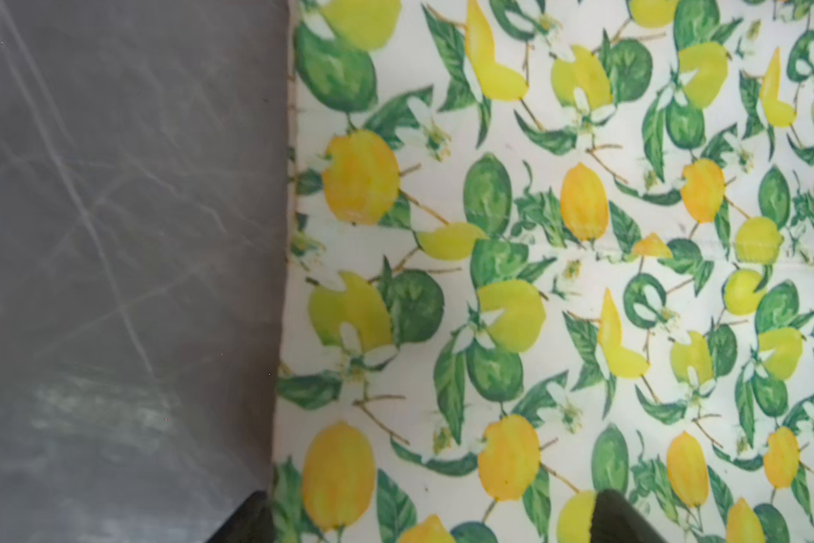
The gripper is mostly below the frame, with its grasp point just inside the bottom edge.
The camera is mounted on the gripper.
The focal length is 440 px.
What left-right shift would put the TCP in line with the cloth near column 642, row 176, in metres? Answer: right 0.072 metres
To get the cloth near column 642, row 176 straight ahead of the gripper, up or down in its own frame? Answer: up
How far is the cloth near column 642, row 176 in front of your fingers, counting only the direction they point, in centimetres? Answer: 9.1 centimetres
